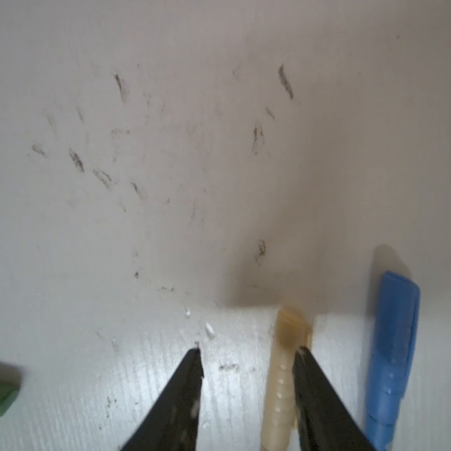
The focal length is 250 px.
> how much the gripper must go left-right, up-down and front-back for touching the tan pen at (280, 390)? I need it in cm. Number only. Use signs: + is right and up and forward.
(1.6, -3.2, 0.9)
